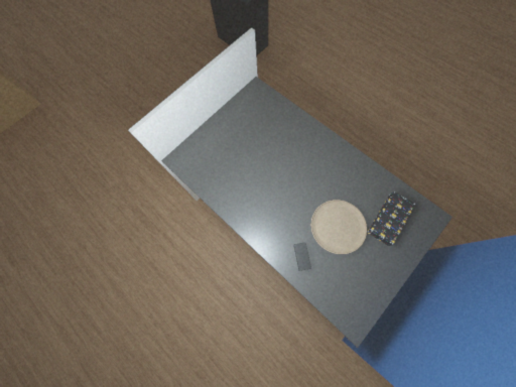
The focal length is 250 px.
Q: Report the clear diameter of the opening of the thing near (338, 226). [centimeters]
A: 23.7
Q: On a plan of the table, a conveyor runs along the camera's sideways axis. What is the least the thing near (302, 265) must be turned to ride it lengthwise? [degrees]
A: 81
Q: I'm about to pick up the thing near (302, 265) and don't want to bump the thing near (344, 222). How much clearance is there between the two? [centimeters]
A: 4.3
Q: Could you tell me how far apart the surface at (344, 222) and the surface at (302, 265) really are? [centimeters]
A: 27.4
